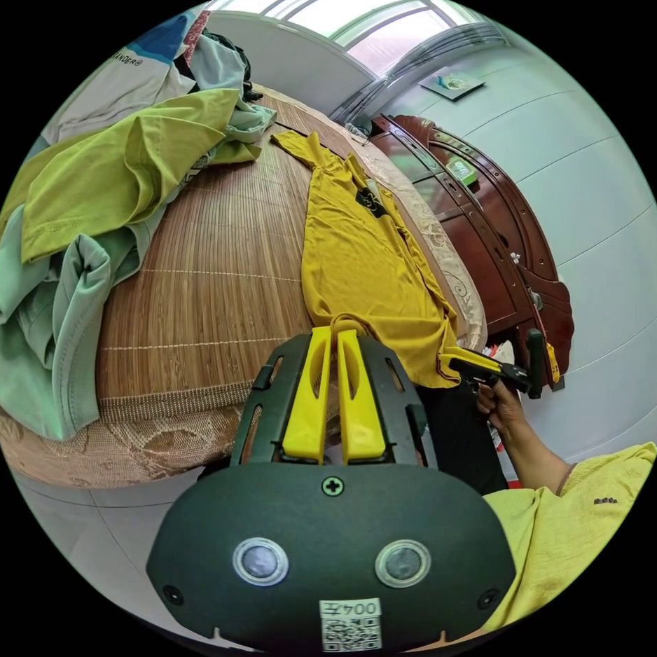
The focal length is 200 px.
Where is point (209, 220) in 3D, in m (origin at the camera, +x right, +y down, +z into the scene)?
(-0.175, -0.157, 0.235)

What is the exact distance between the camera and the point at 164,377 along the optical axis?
14.3cm

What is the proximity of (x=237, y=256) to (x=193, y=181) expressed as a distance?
0.615 feet

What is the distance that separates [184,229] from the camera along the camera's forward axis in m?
0.206

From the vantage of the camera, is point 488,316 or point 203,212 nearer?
point 203,212

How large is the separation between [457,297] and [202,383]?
1166 mm

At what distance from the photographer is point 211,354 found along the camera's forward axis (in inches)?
7.15

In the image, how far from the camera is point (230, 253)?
24.0cm

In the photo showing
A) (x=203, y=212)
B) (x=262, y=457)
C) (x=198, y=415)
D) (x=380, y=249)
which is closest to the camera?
(x=262, y=457)

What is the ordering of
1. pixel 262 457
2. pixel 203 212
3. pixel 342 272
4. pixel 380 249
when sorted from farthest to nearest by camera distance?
pixel 380 249, pixel 342 272, pixel 203 212, pixel 262 457

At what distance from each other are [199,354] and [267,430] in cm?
15.1

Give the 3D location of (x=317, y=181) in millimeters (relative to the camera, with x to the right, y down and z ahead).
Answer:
(-33, -411, 464)

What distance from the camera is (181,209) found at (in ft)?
0.687

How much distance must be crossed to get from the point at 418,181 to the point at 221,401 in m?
1.864

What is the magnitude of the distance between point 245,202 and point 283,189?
0.126 metres

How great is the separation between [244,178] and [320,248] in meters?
0.224

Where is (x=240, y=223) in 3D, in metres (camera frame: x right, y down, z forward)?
(-0.139, -0.166, 0.269)

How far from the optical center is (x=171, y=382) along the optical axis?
0.146 meters

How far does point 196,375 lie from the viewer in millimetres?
164

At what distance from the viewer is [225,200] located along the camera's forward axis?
26.5 cm

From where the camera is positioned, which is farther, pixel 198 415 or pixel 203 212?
pixel 203 212

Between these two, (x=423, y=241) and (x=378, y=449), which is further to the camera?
(x=423, y=241)

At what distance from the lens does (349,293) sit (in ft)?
1.170
